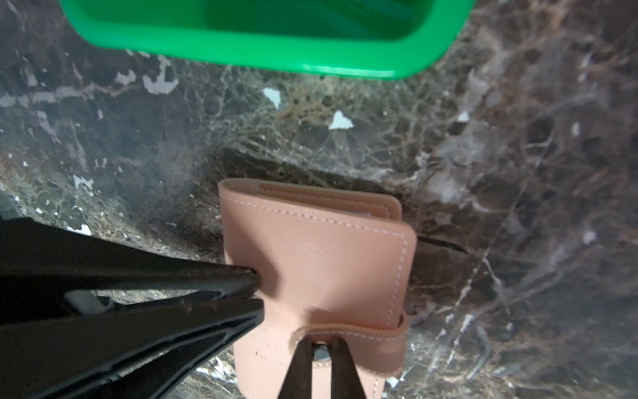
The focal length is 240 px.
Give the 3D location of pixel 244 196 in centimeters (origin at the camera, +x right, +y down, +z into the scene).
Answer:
(-2.9, -0.1, 9.3)

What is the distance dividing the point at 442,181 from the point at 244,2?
0.297 feet

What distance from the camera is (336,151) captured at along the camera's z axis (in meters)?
0.092

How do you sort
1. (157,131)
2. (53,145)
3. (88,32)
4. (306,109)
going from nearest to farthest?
(88,32) < (306,109) < (157,131) < (53,145)

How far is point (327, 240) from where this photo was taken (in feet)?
0.279

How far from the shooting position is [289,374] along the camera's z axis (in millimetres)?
70

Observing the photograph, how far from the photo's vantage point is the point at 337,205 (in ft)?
0.303

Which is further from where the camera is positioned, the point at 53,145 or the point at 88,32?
the point at 53,145

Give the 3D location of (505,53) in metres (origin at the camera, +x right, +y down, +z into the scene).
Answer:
(0.051, -0.037, 0.068)

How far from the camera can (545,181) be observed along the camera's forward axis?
0.237ft

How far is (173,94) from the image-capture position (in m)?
0.111

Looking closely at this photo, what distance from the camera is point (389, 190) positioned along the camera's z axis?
3.50 inches

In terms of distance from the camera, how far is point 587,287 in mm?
75

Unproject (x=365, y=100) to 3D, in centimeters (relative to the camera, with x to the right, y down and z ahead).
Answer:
(1.6, -3.1, 8.4)

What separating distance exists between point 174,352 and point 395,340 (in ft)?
0.271

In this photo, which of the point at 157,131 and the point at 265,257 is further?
the point at 157,131

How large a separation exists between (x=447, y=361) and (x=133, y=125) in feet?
0.585

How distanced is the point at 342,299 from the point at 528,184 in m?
0.068

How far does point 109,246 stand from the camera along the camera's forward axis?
80 mm

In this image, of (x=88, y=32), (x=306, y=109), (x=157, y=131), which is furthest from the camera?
(x=157, y=131)

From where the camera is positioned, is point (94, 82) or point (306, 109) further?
point (94, 82)

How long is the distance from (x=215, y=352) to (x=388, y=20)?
0.123 metres
